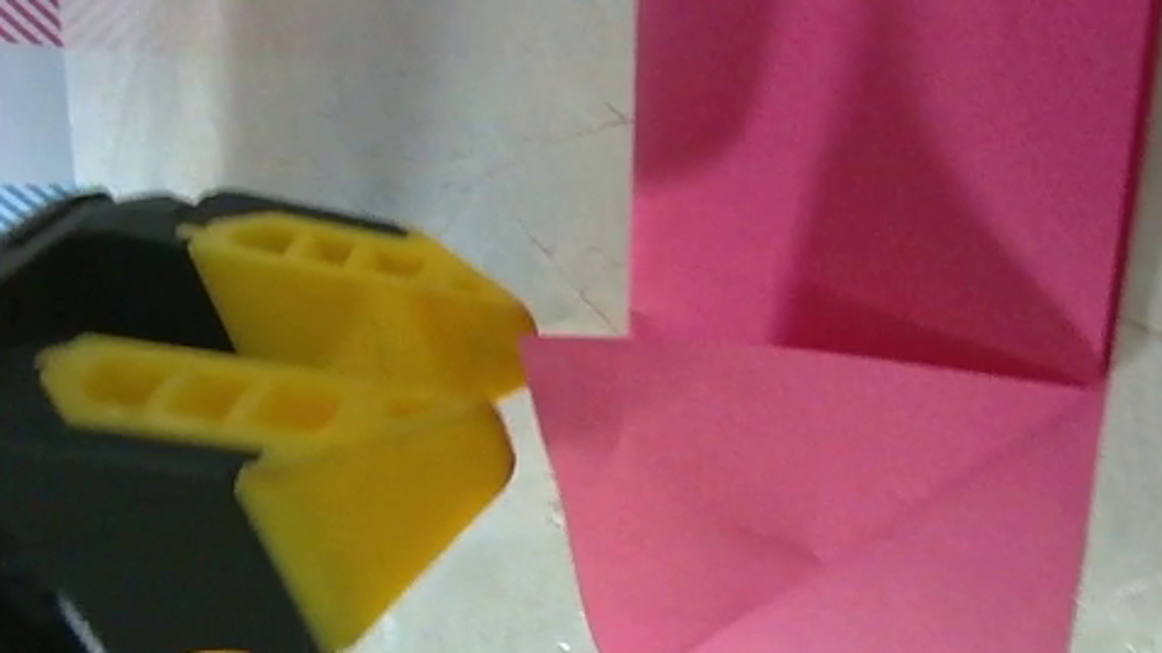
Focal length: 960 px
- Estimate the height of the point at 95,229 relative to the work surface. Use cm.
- 8.6cm
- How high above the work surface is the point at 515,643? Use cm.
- 0.0cm
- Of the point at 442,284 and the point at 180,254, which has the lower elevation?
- the point at 442,284
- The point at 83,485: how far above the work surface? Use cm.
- 10.1cm
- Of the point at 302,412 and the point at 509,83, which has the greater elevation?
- the point at 302,412
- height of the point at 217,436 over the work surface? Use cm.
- 8.6cm
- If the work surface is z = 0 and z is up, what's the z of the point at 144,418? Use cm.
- 9.2cm
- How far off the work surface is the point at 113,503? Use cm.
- 9.8cm
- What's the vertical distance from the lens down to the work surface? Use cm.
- 12.3cm
